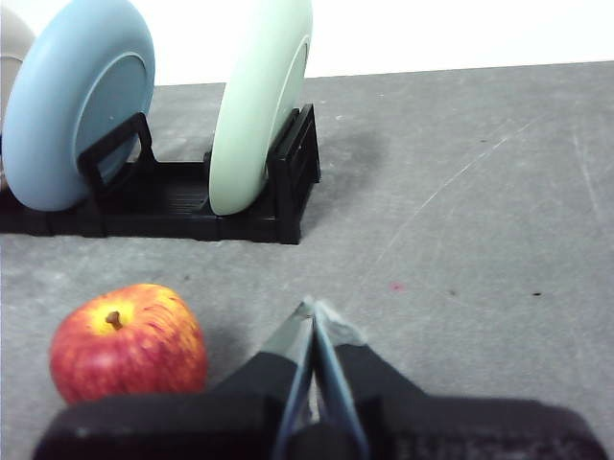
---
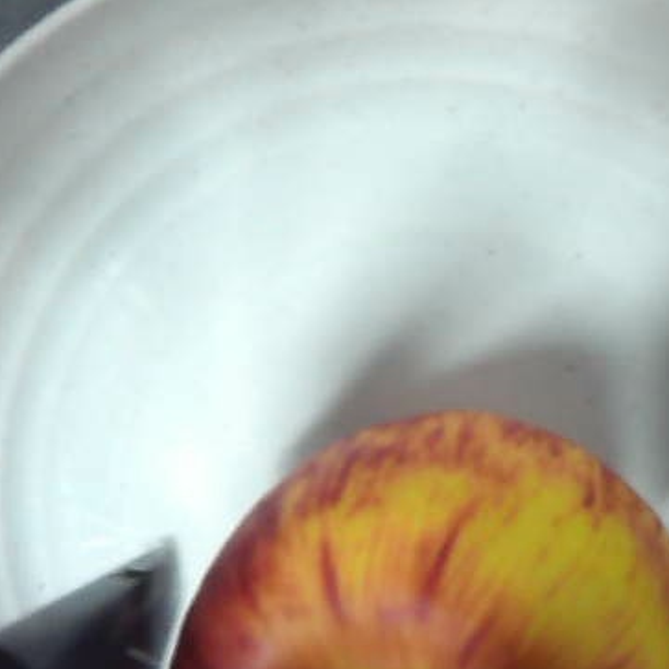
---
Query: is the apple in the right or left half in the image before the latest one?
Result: left
